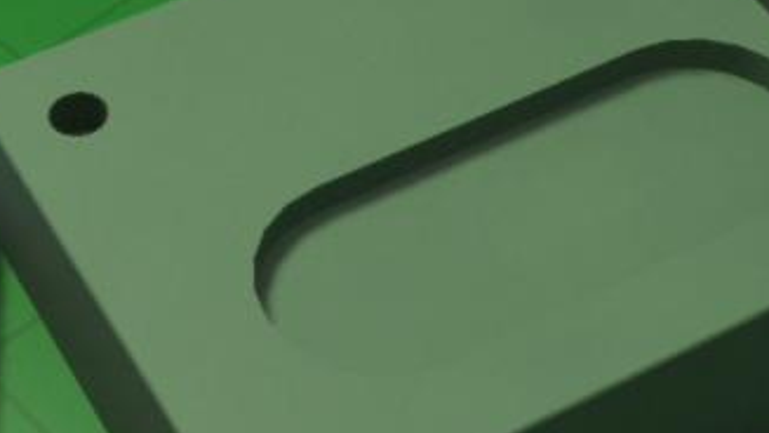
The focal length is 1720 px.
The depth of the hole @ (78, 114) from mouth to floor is 1.0 centimetres.
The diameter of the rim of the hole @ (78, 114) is 1.0 centimetres.
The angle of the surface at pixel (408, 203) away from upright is 90°.
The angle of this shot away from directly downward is 40°.
